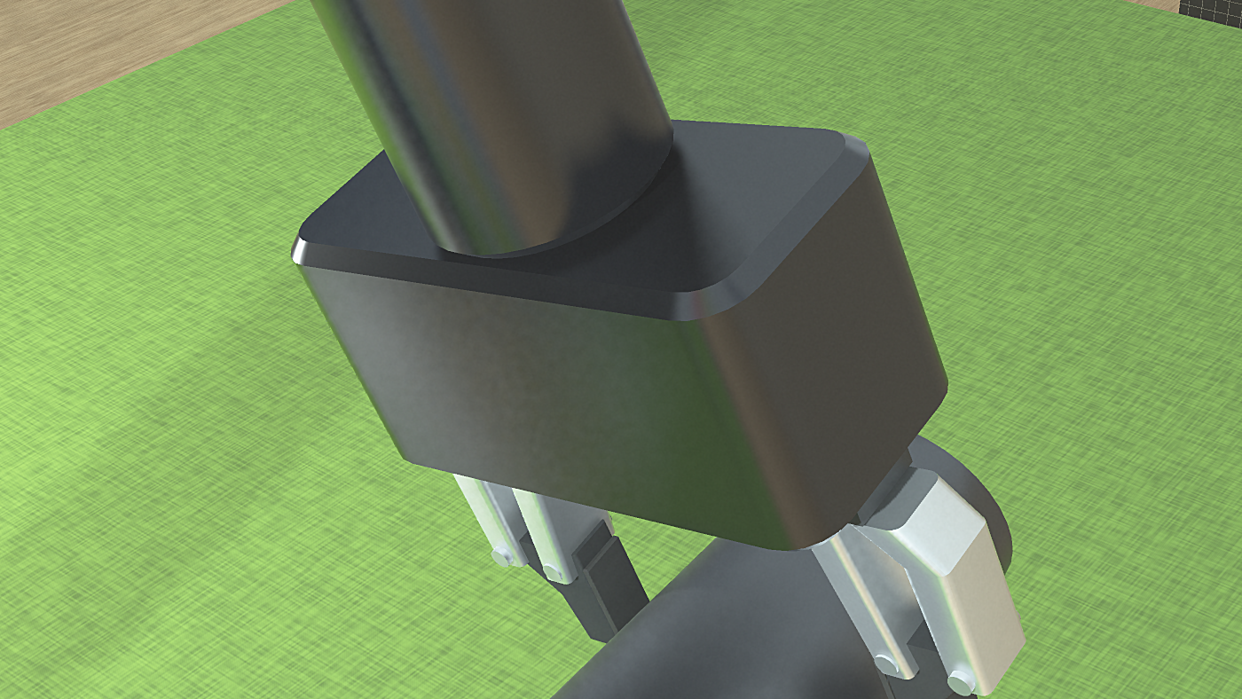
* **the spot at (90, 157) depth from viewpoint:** 138.3 cm.
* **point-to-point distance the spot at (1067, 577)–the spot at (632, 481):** 67.9 cm.
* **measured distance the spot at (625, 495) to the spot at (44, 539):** 75.3 cm.
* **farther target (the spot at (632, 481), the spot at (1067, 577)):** The spot at (1067, 577).
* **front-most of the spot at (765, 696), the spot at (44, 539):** The spot at (765, 696).
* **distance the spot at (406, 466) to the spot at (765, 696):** 71.9 cm.
